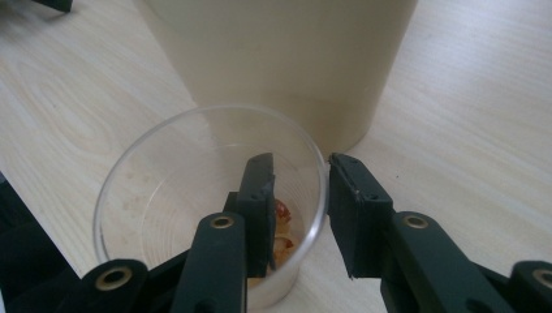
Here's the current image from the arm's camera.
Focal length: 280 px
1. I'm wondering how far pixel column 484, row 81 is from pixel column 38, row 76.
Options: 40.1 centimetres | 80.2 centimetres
40.1 centimetres
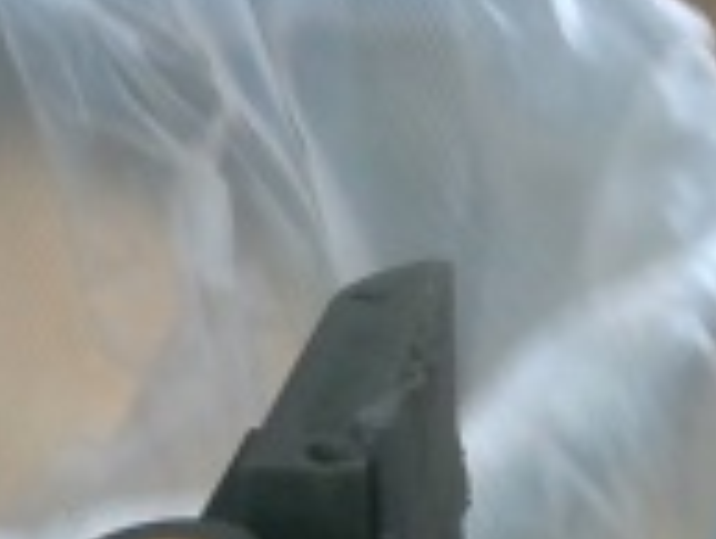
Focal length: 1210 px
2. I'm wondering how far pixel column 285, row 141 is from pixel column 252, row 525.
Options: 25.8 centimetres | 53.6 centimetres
25.8 centimetres
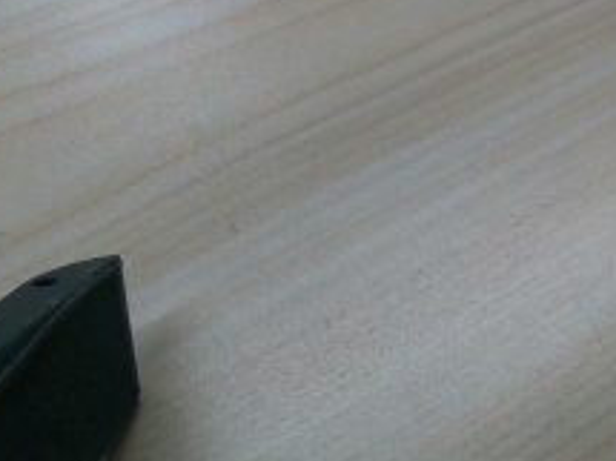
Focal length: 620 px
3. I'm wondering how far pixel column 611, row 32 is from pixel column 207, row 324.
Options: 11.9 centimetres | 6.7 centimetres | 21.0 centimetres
11.9 centimetres
